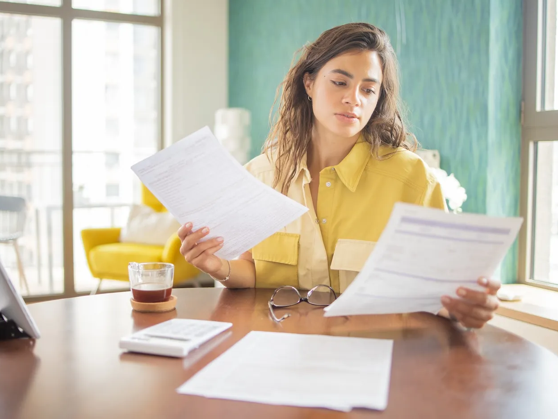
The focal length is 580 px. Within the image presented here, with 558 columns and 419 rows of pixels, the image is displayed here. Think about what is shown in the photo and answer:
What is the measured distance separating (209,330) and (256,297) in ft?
1.19

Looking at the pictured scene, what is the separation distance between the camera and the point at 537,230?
9.28ft

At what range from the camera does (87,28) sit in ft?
16.2

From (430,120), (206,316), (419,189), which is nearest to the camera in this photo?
(206,316)

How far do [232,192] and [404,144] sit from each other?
661mm

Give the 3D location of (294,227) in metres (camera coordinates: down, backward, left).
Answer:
(0.05, -1.66, -0.04)

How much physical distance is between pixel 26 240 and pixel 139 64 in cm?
183

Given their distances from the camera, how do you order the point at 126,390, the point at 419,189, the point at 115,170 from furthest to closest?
the point at 115,170
the point at 419,189
the point at 126,390

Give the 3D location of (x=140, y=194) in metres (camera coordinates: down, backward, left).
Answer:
(-0.13, -5.11, 1.23)

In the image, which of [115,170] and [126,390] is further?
[115,170]

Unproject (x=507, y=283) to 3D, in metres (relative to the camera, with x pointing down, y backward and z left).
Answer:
(0.37, -2.86, -1.14)

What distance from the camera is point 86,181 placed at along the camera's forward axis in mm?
5074

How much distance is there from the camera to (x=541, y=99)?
2766mm

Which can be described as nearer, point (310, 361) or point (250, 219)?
point (310, 361)

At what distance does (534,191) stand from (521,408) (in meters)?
2.26

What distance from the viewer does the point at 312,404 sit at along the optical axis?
0.79 meters

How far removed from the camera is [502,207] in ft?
9.22

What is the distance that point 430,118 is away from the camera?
3052mm

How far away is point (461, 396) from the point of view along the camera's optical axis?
32.9 inches

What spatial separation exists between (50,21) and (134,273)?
13.8ft

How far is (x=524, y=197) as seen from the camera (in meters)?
2.84

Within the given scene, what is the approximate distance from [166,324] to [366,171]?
781 millimetres

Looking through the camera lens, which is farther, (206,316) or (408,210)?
(206,316)
